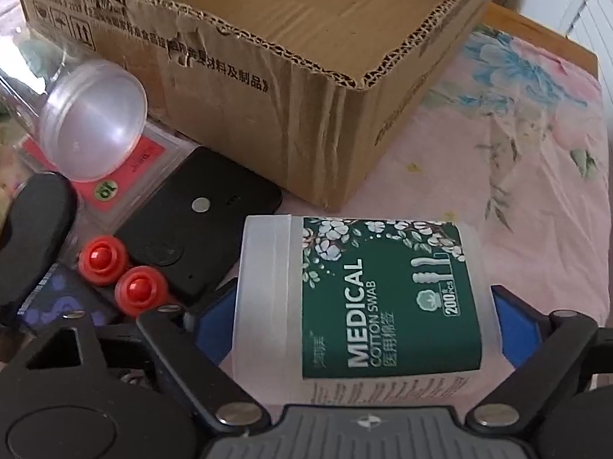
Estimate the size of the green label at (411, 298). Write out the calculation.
Real span ≈ 5.0 cm
Edge pixels: (302, 298), (473, 298)
Span in the image = 473 − 302 = 171 px
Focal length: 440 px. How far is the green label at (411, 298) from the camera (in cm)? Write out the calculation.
Distance = focal length × real span / span in the image = 440 × 5.0 / 171 = 12.9 cm
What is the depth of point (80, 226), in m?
0.165
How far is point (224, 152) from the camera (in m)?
0.197
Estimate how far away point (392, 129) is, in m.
0.206
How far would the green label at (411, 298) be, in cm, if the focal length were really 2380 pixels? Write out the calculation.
Distance = focal length × real span / span in the image = 2380 × 5.0 / 171 = 69.6 cm
